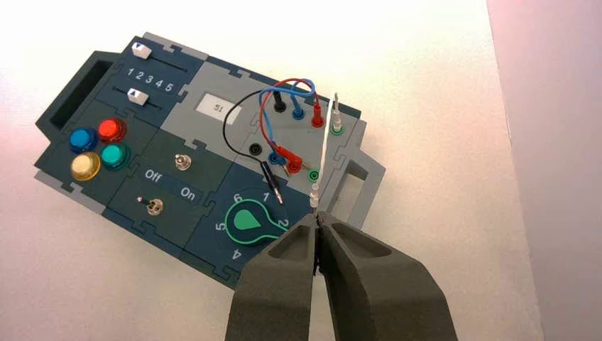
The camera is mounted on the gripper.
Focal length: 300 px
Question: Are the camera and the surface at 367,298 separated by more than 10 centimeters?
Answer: No

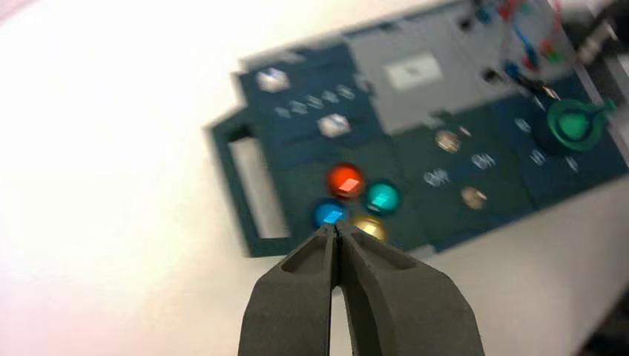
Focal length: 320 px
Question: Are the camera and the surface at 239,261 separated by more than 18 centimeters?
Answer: Yes

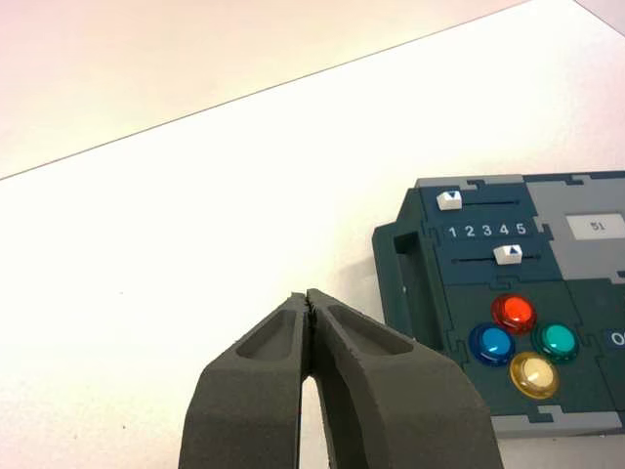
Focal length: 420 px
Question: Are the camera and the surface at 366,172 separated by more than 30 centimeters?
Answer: Yes

